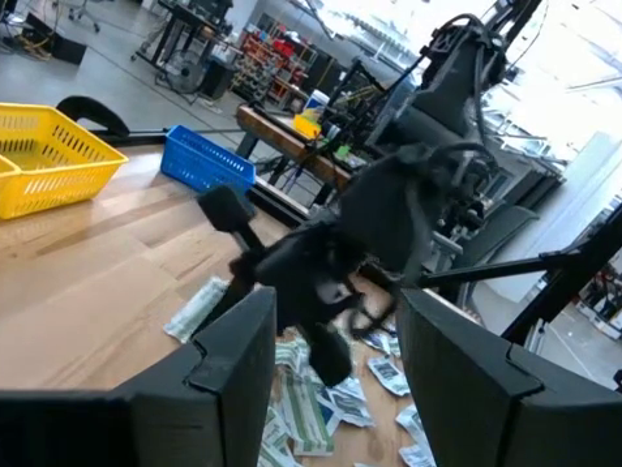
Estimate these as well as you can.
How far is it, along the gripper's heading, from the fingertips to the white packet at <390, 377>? 31.2 centimeters
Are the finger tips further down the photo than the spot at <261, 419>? no
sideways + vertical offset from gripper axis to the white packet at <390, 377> right 9.6 centimeters / down 26.5 centimeters
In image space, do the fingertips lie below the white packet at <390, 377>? no
